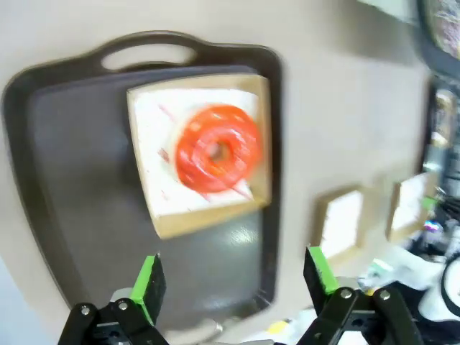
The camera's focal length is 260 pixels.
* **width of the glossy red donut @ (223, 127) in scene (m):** 0.091
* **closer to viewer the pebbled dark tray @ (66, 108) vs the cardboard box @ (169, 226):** pebbled dark tray
